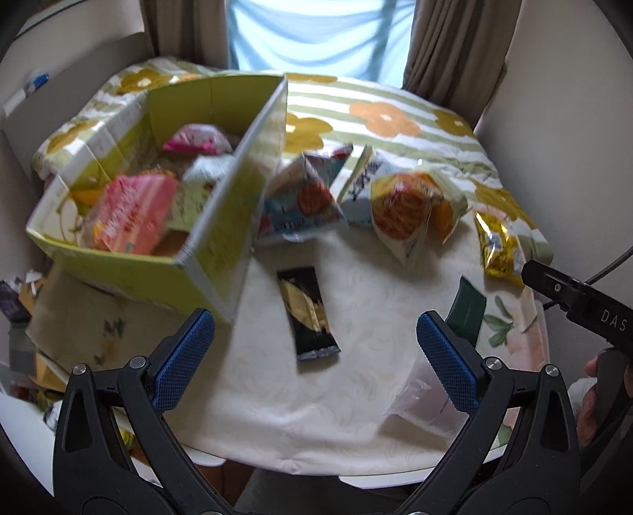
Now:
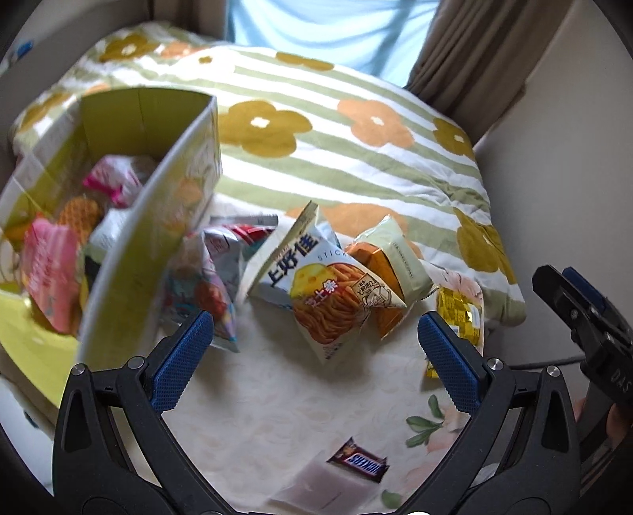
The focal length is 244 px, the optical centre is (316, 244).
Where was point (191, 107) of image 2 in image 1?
[262, 89]
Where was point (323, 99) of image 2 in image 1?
[335, 106]
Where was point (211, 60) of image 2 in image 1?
hidden
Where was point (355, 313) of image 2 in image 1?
[421, 204]
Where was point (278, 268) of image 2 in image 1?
[355, 187]
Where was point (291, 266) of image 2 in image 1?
[366, 182]
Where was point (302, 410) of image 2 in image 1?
[396, 309]
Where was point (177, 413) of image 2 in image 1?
[274, 332]
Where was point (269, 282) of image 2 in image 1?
[351, 198]
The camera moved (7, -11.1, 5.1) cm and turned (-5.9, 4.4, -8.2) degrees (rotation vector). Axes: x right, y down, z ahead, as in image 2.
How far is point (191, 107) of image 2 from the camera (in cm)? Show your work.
Same point in image 1: (262, 89)
Lens distortion: too large to triangulate
Depth ≈ 20.2 cm
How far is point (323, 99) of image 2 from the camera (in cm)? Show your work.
Same point in image 1: (335, 106)
Lens distortion: too large to triangulate
Depth ≈ 72.8 cm
